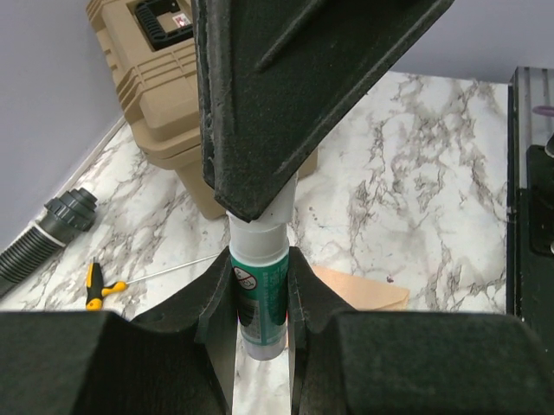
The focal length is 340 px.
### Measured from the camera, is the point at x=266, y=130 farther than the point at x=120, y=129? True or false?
false

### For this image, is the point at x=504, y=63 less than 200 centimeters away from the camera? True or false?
true

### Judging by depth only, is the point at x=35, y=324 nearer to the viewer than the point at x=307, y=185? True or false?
true

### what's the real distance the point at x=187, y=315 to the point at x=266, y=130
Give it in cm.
The distance of the point at x=187, y=315 from the point at x=266, y=130 is about 4.8 centimeters.

